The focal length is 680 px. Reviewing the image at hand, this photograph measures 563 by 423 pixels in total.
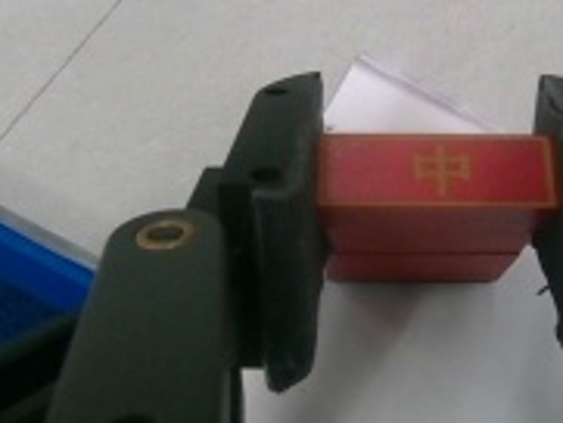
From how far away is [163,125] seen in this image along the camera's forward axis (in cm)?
14.0

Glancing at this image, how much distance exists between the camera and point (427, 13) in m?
0.145

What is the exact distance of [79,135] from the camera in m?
0.141

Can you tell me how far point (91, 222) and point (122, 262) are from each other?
0.200ft

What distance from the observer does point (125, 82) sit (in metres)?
0.144

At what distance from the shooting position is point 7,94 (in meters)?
0.145

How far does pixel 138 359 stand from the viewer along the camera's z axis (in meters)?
0.063

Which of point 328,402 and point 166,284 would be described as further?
point 328,402

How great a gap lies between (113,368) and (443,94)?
0.098 m

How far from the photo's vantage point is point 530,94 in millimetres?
137

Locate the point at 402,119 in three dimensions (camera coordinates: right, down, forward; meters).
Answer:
(0.025, -0.019, 0.137)

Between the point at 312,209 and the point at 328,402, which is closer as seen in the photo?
the point at 312,209

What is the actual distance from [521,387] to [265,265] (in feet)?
0.201

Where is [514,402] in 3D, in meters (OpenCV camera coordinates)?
(0.042, 0.034, 0.117)

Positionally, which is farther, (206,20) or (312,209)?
(206,20)

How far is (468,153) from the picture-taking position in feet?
0.334

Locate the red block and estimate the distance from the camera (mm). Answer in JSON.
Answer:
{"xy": [437, 194], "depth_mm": 99}

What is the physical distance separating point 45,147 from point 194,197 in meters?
0.059
